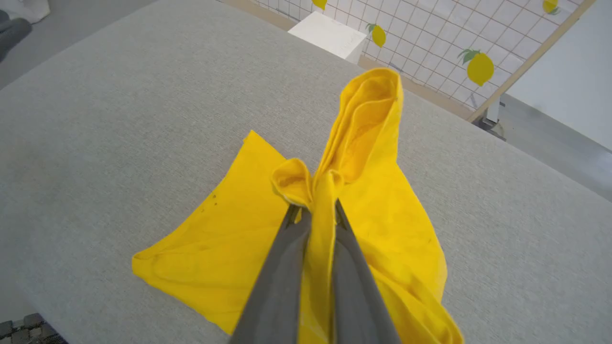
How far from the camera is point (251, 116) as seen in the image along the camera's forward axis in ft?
1.015

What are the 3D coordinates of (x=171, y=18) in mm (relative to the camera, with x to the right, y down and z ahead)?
(-241, -275, 413)

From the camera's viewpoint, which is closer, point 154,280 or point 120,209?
point 154,280

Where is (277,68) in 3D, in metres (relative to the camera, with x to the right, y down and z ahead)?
(-0.045, -0.161, 0.365)

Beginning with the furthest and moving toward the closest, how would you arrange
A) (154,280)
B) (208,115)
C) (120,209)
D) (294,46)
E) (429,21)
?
(429,21) → (294,46) → (208,115) → (120,209) → (154,280)

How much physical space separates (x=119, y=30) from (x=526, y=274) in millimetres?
681

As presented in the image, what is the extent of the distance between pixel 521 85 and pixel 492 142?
2.333ft

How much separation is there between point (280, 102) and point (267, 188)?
0.451 feet

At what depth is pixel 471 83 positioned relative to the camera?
2.450ft

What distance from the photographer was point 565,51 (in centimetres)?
67.3

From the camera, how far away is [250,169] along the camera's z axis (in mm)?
264

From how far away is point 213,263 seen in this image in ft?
0.702

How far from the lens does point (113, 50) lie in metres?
0.358

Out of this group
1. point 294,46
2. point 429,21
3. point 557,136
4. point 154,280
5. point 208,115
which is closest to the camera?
point 154,280

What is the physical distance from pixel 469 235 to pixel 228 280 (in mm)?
261

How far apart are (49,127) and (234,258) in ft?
0.997

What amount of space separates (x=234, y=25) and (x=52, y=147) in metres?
0.326

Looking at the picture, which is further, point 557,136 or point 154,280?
point 557,136

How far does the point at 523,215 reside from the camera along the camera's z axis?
28.9 cm

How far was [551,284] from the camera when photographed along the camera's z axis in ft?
0.818

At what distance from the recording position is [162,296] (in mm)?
215

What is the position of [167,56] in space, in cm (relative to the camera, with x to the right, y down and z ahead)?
(-21.2, -17.6, 35.5)
